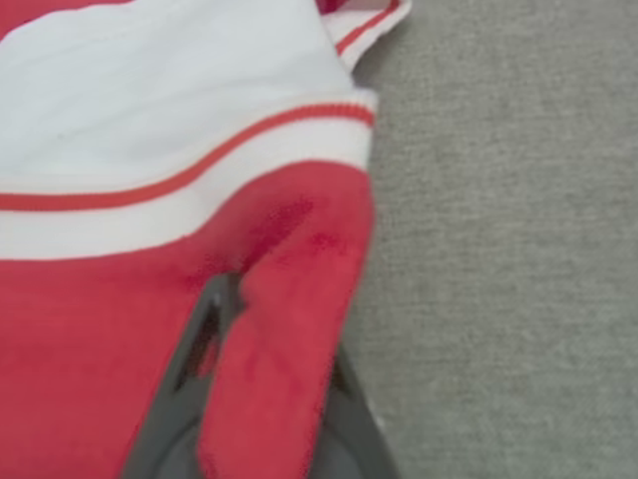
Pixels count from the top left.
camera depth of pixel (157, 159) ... 137 millimetres
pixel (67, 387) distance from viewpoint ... 122 millimetres
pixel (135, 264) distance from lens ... 129 millimetres
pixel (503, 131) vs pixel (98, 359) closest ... Pixel (98, 359)
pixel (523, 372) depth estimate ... 123 millimetres
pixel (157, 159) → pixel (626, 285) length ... 97 millimetres
